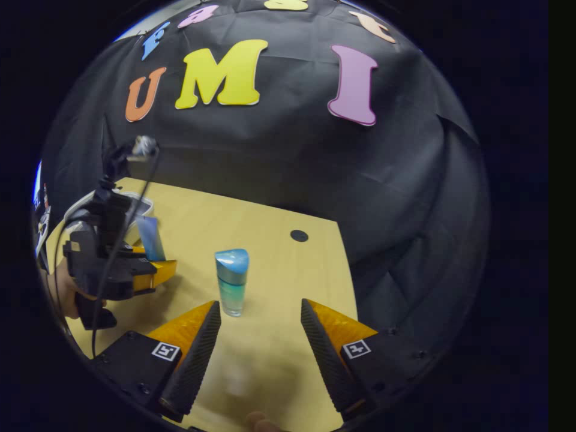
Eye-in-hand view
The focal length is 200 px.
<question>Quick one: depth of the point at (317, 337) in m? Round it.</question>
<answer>0.10 m from the camera.</answer>
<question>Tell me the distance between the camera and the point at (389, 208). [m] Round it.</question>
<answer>0.69 m.</answer>
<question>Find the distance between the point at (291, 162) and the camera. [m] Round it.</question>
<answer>Close to 0.65 m.</answer>
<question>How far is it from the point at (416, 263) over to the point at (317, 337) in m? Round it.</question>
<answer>I'd say 0.82 m.</answer>
